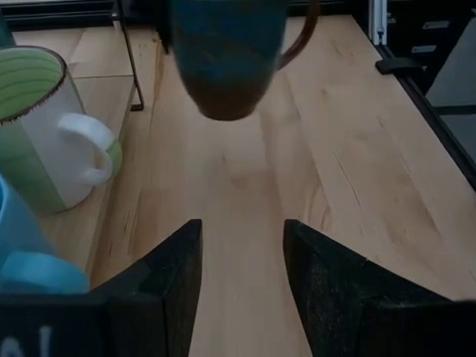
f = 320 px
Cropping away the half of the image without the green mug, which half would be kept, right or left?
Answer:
Left.
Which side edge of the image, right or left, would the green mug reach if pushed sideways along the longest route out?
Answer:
Right.
